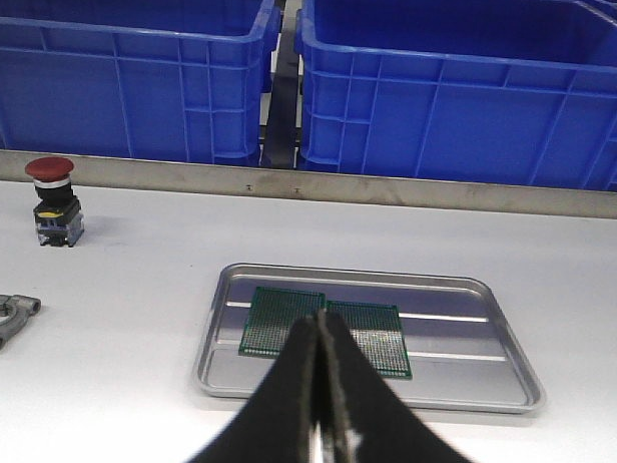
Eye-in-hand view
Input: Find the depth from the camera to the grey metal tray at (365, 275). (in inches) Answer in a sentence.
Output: That's 17.7 inches.
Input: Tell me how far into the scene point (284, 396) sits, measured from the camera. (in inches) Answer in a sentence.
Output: That's 3.2 inches.
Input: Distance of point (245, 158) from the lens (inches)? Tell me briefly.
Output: About 22.7 inches.
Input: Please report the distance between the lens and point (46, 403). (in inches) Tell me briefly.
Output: About 12.3 inches from the camera.
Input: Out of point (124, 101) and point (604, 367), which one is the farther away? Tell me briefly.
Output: Point (124, 101).
